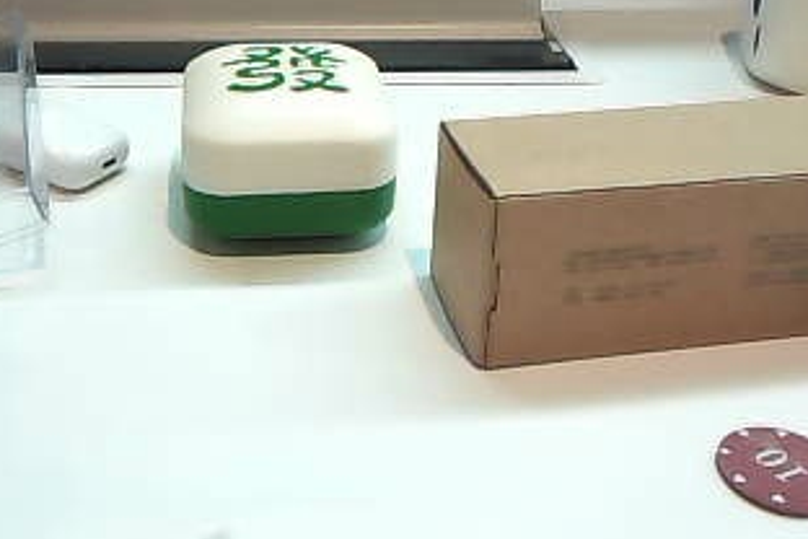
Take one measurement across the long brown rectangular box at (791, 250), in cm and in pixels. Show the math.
Physical span ≈ 8.9 cm
Endpoints: (780, 98), (798, 333)
Apparent span = √((798 - 780)² + (333 - 98)²) = 236 px
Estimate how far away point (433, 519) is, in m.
0.341
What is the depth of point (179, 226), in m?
0.493
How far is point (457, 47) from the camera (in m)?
0.690
